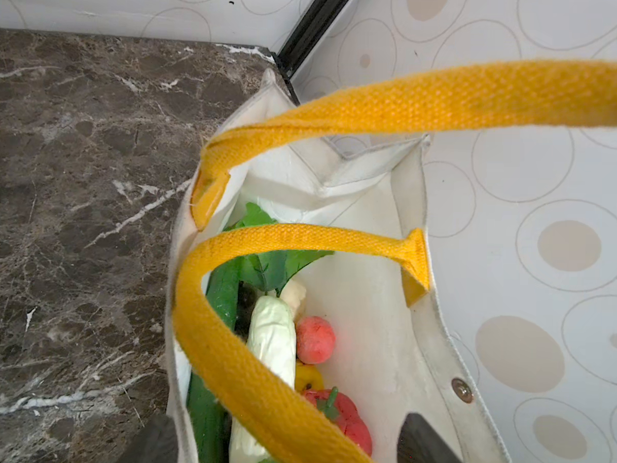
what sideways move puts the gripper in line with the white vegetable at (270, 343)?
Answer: 0.8 cm to the left, roughly.
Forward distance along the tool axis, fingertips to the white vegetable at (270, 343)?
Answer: Something like 13.8 cm.
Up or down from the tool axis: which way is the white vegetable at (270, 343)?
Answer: Move down.
